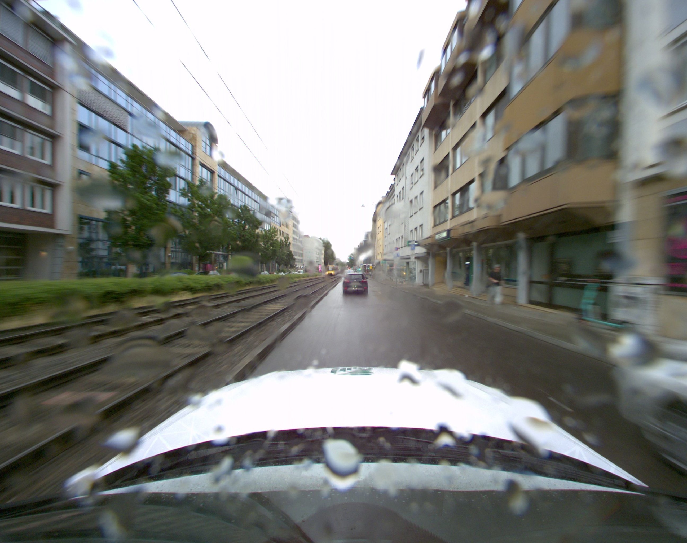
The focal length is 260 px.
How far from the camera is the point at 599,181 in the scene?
6.26 meters

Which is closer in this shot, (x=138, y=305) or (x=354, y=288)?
(x=138, y=305)

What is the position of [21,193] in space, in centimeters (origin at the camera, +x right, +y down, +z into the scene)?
(-2002, -462, 1575)

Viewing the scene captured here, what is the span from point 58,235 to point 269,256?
34.0m

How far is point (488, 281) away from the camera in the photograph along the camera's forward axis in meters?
10.6

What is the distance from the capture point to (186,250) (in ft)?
92.3

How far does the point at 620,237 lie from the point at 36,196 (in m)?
30.3

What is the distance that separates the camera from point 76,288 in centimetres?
809

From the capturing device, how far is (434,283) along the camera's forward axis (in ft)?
66.0

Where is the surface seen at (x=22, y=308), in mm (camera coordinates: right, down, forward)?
(-8554, 1000, 6753)

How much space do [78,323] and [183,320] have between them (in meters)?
2.31

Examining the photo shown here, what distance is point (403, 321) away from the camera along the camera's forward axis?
300 inches

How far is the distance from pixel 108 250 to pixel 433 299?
1026 inches

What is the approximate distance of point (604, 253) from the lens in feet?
21.7

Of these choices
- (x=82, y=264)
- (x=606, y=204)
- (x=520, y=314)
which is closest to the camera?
(x=606, y=204)

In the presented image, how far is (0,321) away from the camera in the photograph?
6.24 metres

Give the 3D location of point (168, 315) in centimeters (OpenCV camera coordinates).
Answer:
(-634, 159, 905)

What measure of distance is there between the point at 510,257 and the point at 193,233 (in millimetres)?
28831

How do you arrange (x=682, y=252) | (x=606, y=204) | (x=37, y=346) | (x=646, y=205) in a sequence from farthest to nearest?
1. (x=606, y=204)
2. (x=646, y=205)
3. (x=682, y=252)
4. (x=37, y=346)

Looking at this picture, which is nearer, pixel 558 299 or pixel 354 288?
pixel 558 299

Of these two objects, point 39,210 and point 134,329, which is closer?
point 134,329

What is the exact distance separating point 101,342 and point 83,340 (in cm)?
29

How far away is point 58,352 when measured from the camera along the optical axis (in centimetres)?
492
